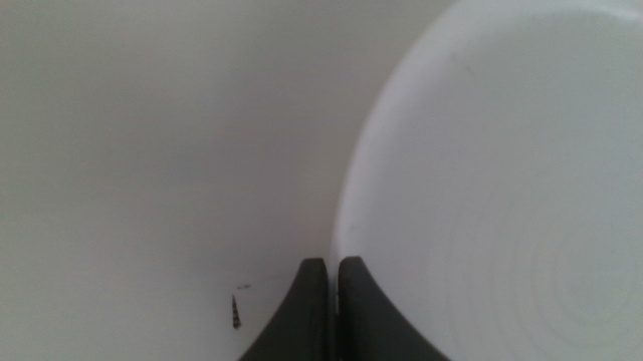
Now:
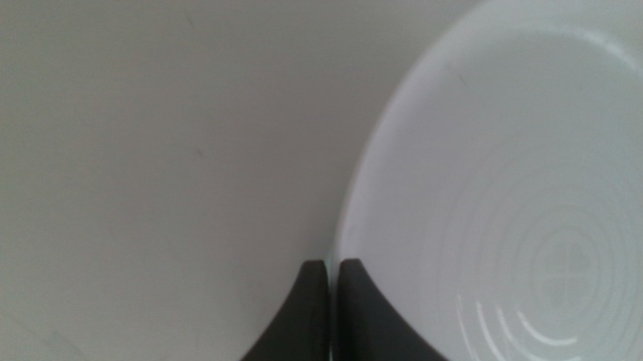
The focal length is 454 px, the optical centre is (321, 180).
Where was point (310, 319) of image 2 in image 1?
on the gripper
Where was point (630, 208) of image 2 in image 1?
out of view
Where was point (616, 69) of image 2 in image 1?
out of view
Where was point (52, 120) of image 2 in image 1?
out of view
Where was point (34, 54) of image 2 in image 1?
out of view
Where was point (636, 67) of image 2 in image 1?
out of view
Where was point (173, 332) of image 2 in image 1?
out of view
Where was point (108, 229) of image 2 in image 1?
out of view
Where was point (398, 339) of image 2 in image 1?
on the gripper
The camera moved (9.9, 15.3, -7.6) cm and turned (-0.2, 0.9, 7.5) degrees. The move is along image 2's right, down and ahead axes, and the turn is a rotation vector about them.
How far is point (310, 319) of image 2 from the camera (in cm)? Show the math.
Same point in image 1: it moves with the camera, so can't triangulate
Estimated depth ≈ 8.7 cm
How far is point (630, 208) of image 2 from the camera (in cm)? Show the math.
Same point in image 1: out of view, so can't triangulate
Estimated depth ≈ 15.2 cm
